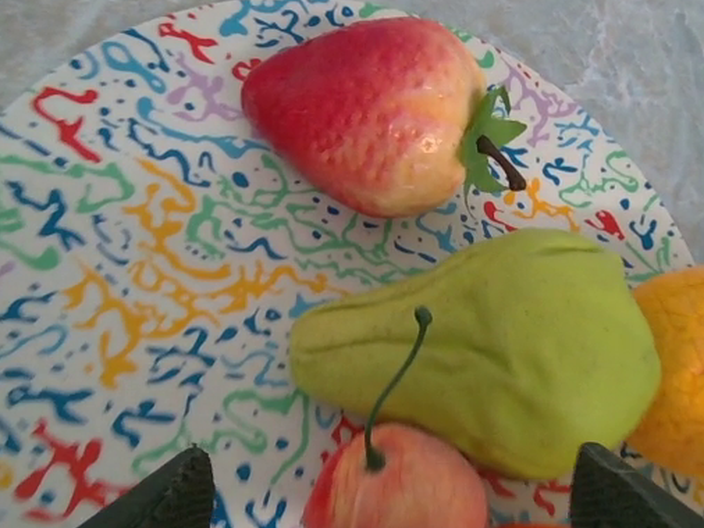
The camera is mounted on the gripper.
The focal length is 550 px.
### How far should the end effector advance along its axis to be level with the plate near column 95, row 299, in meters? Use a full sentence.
Projected onto the approach axis, the distance from the fingertips to the plate near column 95, row 299 comes to 0.061 meters.

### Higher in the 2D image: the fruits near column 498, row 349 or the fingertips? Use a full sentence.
The fruits near column 498, row 349 is higher in the 2D image.

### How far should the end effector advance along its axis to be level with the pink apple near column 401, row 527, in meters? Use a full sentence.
Projected onto the approach axis, the distance from the fingertips to the pink apple near column 401, row 527 comes to 0.009 meters.

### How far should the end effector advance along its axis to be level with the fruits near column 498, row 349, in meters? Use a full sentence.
Projected onto the approach axis, the distance from the fingertips to the fruits near column 498, row 349 comes to 0.031 meters.

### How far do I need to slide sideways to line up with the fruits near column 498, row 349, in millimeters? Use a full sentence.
The side-to-side move that centers the gripper on the fruits near column 498, row 349 is 23 millimeters right.

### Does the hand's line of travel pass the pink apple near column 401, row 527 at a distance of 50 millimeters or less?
Yes.

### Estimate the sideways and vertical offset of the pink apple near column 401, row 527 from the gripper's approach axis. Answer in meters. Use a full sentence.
The sideways and vertical offset from the gripper's axis to the pink apple near column 401, row 527 is 0.002 meters right and 0.024 meters down.

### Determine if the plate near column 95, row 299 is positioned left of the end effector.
Yes.

